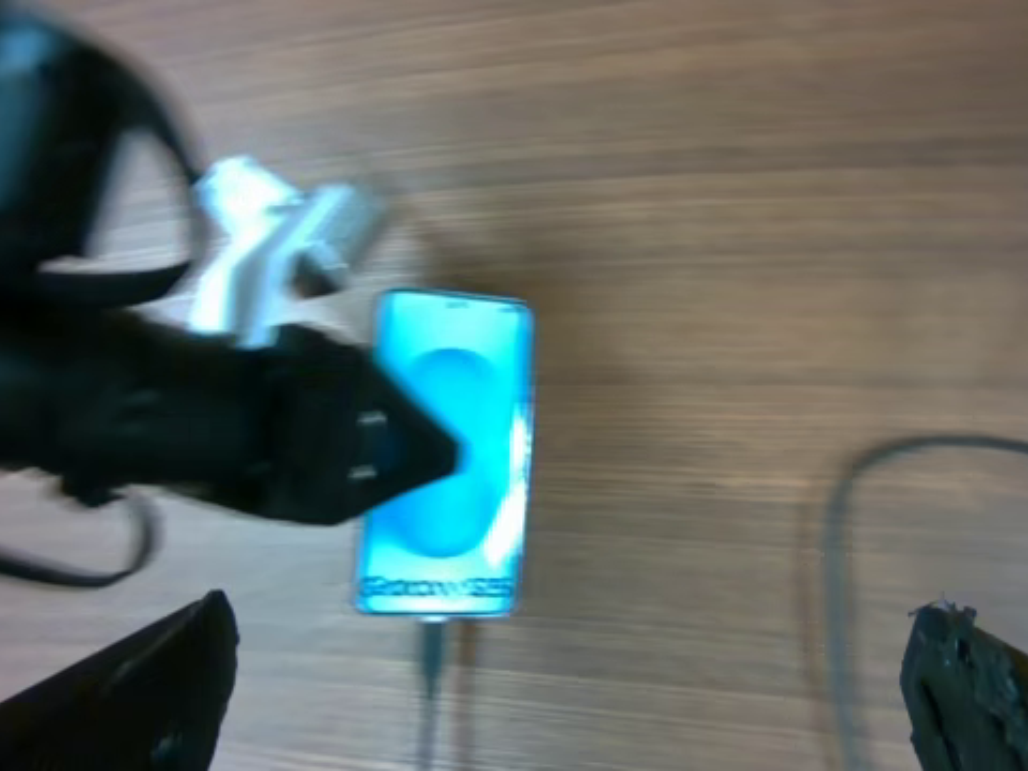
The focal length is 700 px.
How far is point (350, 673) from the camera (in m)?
0.333
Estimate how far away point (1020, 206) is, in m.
0.303
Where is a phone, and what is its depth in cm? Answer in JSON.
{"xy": [442, 536], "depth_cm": 30.8}
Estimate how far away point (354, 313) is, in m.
0.356
